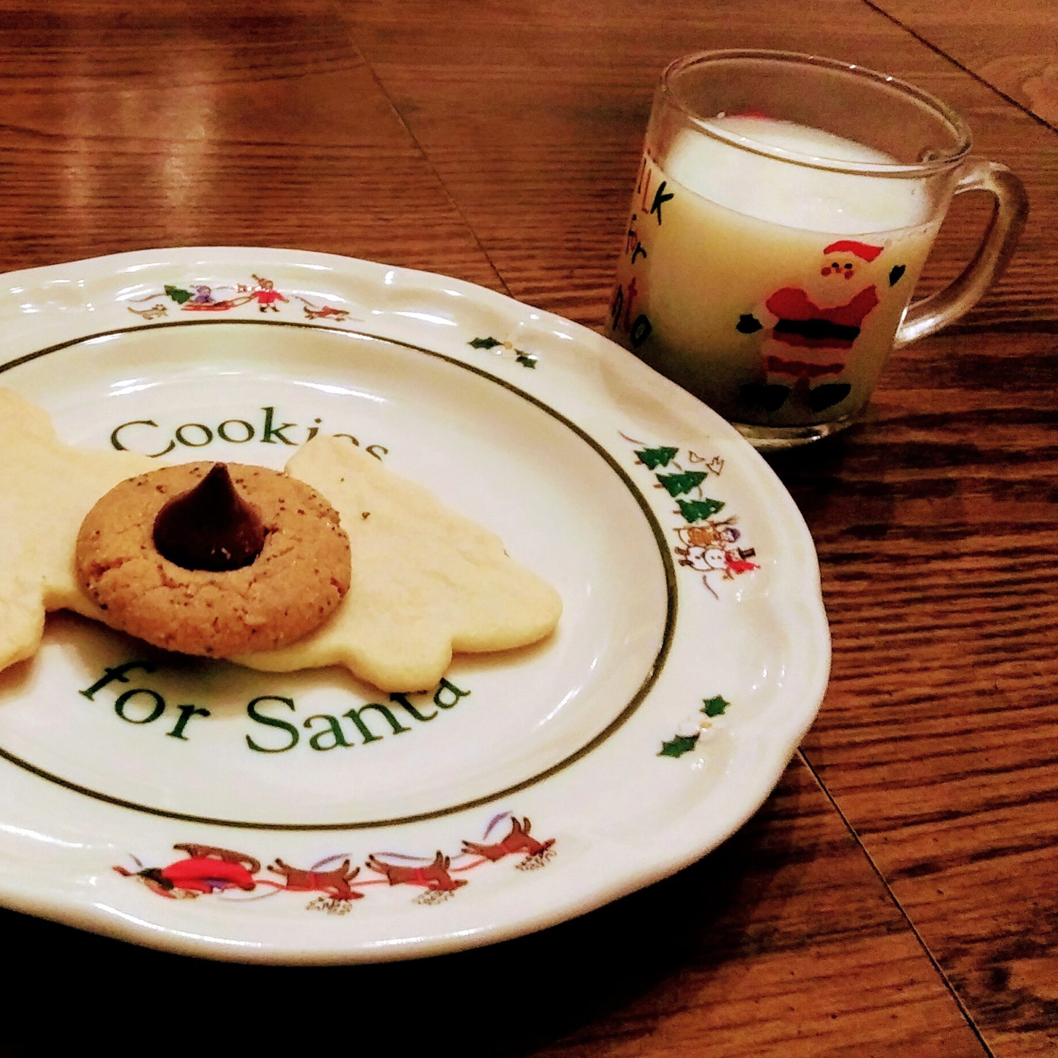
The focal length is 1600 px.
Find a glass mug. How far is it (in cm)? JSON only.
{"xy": [794, 235], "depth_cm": 37.2}
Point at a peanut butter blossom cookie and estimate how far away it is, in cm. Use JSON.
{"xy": [214, 559], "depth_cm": 33.0}
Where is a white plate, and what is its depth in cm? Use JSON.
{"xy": [297, 750], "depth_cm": 31.2}
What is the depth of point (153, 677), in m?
0.325
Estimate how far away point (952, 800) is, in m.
0.316
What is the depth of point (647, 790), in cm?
29.2
